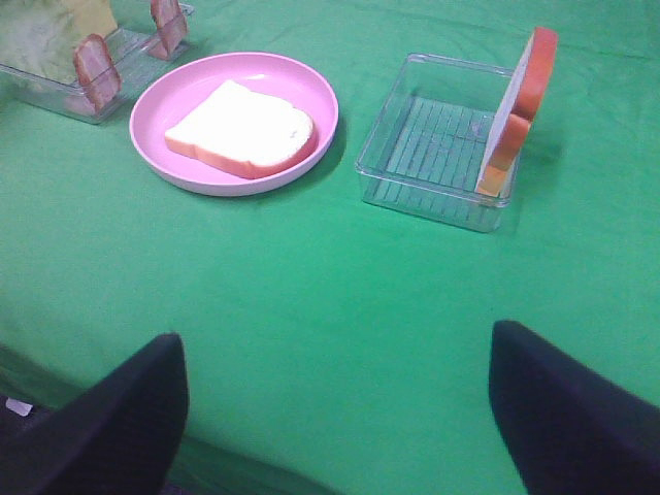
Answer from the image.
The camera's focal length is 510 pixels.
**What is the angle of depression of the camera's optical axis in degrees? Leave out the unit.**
52

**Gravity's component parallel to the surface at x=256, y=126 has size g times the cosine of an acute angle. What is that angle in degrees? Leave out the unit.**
87

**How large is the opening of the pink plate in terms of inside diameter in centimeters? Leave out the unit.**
19.1

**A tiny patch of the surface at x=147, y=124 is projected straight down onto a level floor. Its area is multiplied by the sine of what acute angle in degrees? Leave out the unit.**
43

